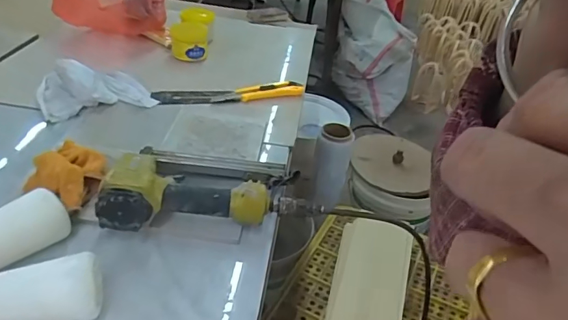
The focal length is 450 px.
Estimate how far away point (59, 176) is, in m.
0.56
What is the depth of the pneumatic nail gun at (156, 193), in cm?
58.4
